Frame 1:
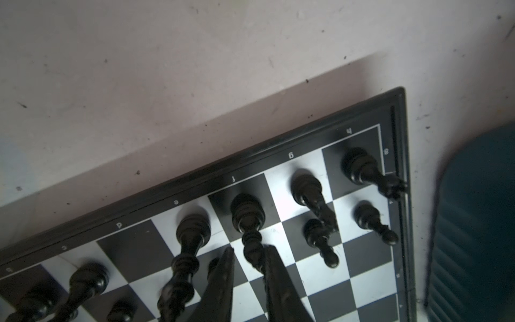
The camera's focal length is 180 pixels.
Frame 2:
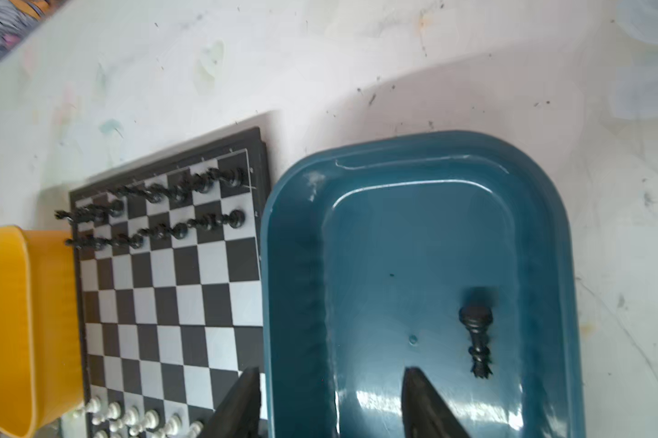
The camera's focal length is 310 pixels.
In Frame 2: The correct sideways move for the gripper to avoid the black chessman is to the left.
